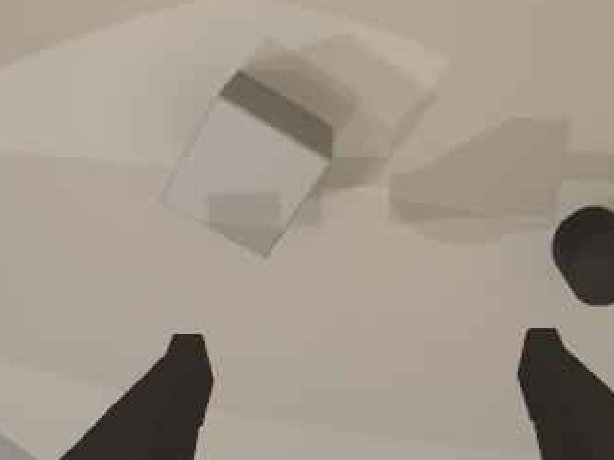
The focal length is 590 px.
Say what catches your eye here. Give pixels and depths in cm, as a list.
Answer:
- cube (250, 163): 18.3 cm
- cap (599, 255): 21.1 cm

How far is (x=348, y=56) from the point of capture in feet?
0.678

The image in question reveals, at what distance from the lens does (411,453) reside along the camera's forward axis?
0.295m

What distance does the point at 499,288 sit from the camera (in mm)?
247

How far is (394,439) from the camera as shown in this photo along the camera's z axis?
29.0 centimetres

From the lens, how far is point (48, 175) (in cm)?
23.1

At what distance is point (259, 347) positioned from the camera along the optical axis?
266 mm

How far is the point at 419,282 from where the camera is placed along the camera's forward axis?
24.7 cm

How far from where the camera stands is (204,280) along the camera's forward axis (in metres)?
0.251

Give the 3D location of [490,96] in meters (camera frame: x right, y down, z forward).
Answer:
(0.068, -0.051, 0.210)

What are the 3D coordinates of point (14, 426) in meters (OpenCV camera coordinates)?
(-0.174, 0.109, 0.300)
